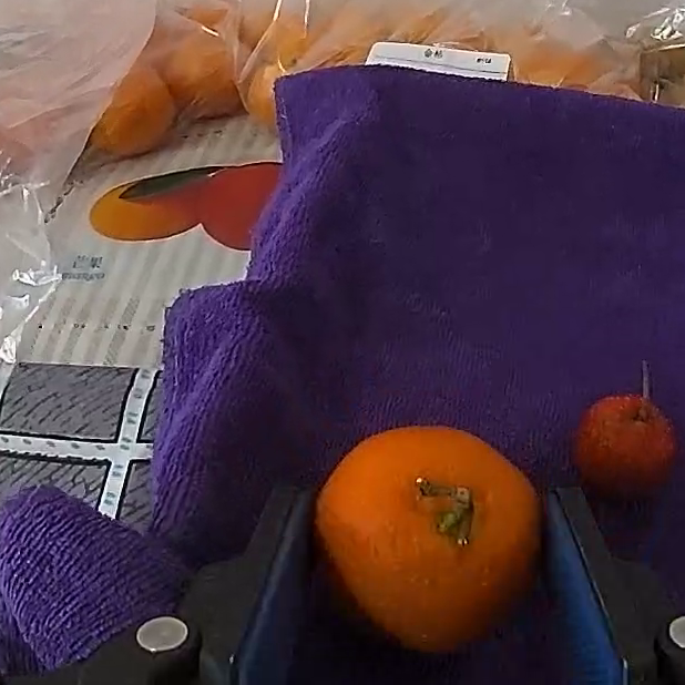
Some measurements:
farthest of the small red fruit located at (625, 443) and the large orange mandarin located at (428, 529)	The small red fruit.
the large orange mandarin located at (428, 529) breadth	3.7 centimeters.
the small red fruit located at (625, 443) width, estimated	2.3 centimeters.
